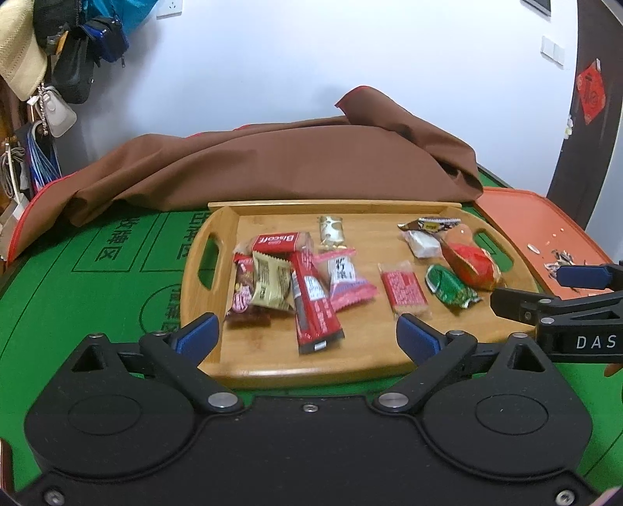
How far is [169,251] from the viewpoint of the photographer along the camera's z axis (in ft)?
1.078

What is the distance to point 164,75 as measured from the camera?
0.714m

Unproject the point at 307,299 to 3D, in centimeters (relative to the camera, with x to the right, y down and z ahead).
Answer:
(-0.2, 4.6, 24.4)

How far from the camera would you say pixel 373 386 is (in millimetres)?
202

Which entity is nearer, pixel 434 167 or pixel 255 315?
pixel 255 315

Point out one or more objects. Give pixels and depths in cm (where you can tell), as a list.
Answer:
- bamboo tray (218, 311)
- long red bar (315, 304): 23.9 cm
- beige wrapper (271, 286): 24.3 cm
- Biscoff biscuit (278, 241): 30.2 cm
- pink candy pack (344, 278): 25.6 cm

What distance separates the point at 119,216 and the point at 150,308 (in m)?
0.226

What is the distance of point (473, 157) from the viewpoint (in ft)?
1.711

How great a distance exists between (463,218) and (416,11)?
2.588 feet

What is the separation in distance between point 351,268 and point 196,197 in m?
0.258

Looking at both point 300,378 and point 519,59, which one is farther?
point 519,59

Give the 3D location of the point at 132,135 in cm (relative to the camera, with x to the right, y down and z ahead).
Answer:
(-60.5, -37.3, 80.7)

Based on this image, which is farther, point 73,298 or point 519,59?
point 519,59

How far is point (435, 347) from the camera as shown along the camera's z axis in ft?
0.313

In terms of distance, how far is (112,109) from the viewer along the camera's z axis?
0.739 metres

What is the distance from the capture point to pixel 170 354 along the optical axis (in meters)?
0.079

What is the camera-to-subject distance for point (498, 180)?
23.85 inches

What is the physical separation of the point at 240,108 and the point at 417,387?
92.0 cm
